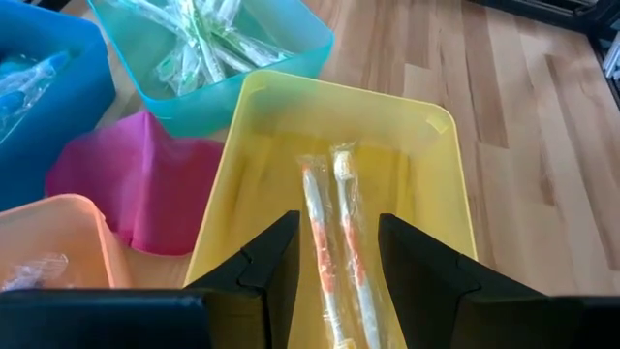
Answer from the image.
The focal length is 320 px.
<question>Shift the hand to face the teal bin at (281, 22): how much over and up or down, in metres? Round it.</question>
<answer>In the wrist camera view, aligning the jaws with the teal bin at (281, 22) takes a move of 0.05 metres to the left and 0.10 metres up.</answer>
<question>How far back from the lens is the teal bin at (281, 22), in metres? Round it.</question>
<answer>The distance between the lens and the teal bin at (281, 22) is 0.36 metres.</answer>
